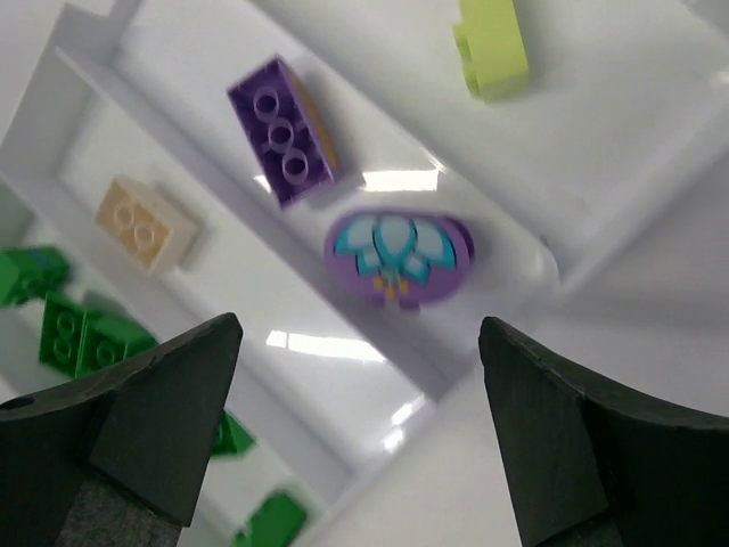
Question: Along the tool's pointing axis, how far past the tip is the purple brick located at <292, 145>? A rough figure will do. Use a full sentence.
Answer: The fingertips would draw even with the purple brick located at <292, 145> after a forward move of 9 cm.

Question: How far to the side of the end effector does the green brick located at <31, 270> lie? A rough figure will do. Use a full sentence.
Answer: The left/right gap between the gripper fingers and the green brick located at <31, 270> measures 20 cm to the left.

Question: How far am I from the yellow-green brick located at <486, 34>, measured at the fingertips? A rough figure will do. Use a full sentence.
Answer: The Euclidean distance from the gripper fingertips to the yellow-green brick located at <486, 34> is 12 cm.

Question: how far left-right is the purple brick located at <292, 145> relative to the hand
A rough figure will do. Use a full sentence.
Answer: Laterally, the purple brick located at <292, 145> lies away from the gripper tips by 3 cm to the left.

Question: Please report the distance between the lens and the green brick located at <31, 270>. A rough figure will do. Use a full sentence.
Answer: From where the picture was taken, the green brick located at <31, 270> is about 26 cm away.

